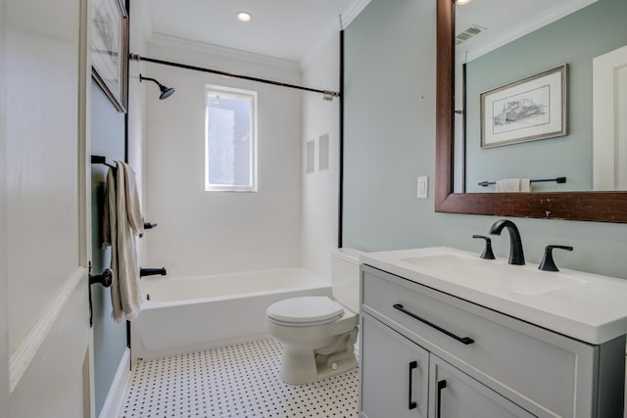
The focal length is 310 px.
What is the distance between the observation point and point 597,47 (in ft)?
3.28

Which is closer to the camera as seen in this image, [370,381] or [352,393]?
[370,381]

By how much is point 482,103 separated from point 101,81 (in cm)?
158

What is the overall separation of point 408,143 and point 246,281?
6.76ft

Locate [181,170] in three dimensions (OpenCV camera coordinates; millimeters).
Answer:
(-1211, -351, 2840)

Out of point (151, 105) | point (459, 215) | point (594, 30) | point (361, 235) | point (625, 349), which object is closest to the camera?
point (625, 349)

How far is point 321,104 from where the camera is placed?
2.83 metres

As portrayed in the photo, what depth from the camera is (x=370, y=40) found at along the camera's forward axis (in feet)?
6.98

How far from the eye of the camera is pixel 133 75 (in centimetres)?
206

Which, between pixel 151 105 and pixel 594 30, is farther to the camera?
pixel 151 105

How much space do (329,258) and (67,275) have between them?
2.23m

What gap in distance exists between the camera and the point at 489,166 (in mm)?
1341

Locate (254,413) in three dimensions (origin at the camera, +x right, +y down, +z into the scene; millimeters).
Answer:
(-294, 1015, 1532)

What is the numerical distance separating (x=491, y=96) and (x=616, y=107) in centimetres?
45

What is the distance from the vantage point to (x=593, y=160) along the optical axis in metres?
1.00

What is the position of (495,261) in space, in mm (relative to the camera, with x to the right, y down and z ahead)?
(714, 208, 1215)

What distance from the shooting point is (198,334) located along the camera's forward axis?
2135 mm

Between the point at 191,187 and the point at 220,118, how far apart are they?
2.46 feet

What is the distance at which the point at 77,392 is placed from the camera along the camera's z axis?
0.62m

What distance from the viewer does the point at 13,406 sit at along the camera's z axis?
0.96 feet

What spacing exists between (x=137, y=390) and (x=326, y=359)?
3.56ft

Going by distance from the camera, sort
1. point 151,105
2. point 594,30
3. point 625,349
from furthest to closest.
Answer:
point 151,105 → point 594,30 → point 625,349
